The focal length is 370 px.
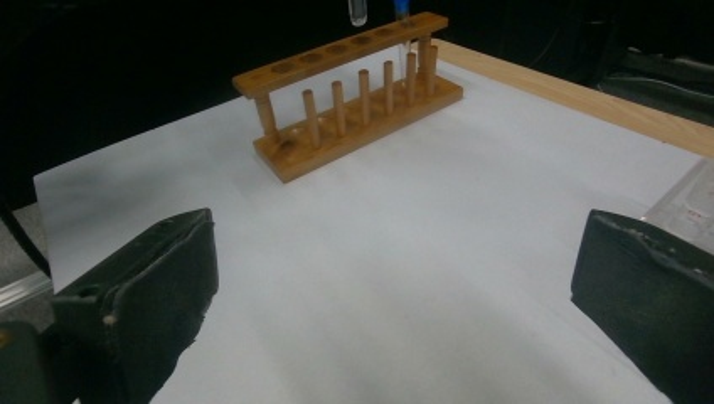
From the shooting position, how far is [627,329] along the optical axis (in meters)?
0.07

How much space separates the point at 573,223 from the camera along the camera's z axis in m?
0.28

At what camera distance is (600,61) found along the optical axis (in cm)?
141.9

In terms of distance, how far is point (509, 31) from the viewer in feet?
4.64

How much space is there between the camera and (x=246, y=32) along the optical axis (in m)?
0.63

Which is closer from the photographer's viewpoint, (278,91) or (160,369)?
(160,369)

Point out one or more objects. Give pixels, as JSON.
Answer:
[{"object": "rack", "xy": [354, 93]}]

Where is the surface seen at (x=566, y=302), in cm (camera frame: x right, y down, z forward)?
(13.7, 6.6, 23.7)

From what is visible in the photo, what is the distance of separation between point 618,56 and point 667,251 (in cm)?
201.4

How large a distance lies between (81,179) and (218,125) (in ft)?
0.49

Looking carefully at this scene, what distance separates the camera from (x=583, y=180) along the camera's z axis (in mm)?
318

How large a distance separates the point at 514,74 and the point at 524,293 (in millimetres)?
378

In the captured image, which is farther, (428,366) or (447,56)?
(447,56)

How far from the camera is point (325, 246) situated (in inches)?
11.35

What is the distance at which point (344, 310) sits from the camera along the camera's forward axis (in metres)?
0.25

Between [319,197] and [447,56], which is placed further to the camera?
[447,56]

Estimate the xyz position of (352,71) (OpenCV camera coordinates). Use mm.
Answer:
(-5, -183, 515)

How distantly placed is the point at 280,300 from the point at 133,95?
0.45 m
